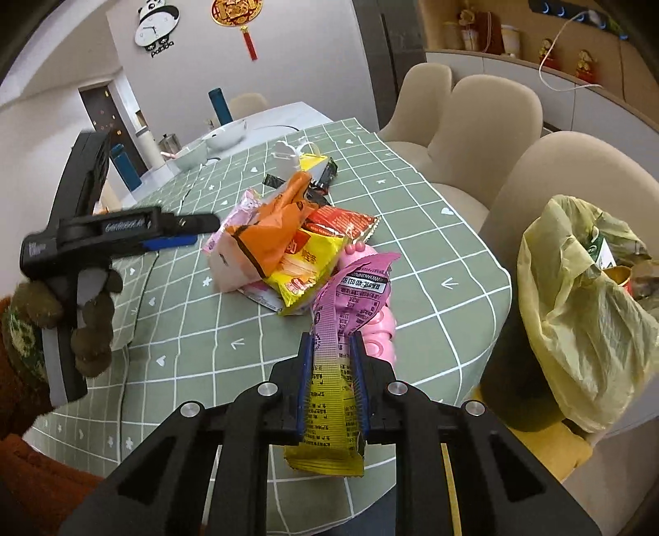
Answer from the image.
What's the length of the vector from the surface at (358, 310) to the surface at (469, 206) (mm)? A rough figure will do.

861

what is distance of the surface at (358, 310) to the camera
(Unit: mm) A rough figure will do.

120

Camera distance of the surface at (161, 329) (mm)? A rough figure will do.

248

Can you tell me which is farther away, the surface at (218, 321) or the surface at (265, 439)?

surface at (218, 321)

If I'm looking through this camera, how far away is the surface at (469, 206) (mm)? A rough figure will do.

782

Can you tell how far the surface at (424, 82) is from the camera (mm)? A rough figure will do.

859

